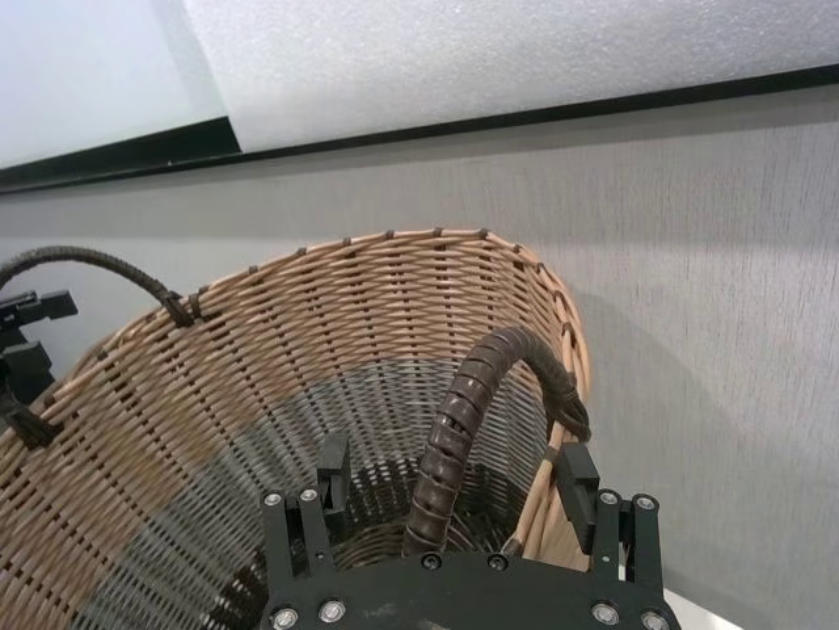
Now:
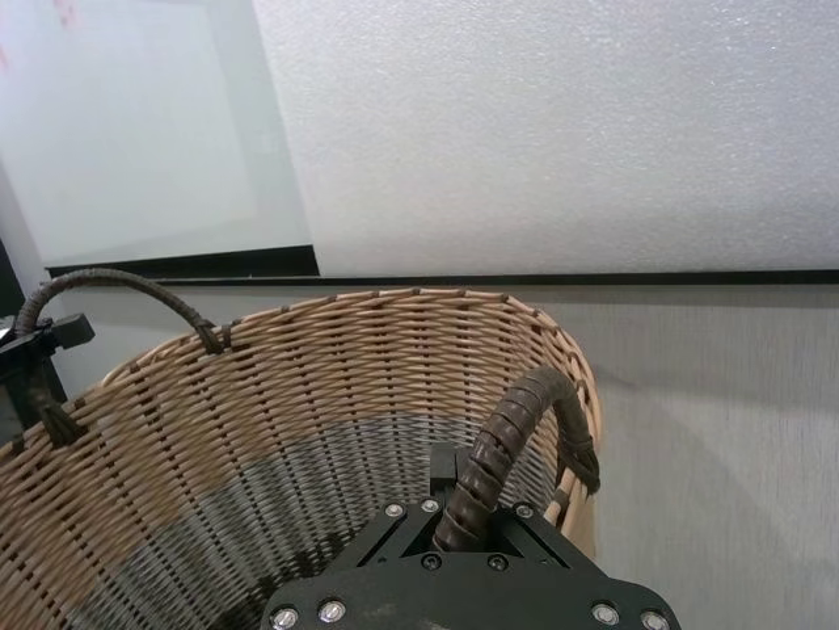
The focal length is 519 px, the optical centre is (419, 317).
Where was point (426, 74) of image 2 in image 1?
out of view
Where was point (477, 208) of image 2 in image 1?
[403, 41]
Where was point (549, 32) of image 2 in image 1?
out of view
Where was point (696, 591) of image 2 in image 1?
[653, 448]
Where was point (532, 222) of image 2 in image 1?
[467, 52]
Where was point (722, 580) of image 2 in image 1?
[679, 435]
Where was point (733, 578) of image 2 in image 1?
[689, 431]
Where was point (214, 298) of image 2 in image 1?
[136, 193]
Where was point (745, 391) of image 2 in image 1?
[707, 234]
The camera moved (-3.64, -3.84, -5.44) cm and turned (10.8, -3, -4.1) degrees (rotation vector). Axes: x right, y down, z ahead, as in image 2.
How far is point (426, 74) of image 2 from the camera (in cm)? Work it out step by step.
Match in image 1: out of view, so can't triangulate
Depth ≈ 53.4 cm
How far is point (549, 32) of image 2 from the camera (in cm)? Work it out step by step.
Match in image 1: out of view, so can't triangulate
Depth ≈ 44.6 cm
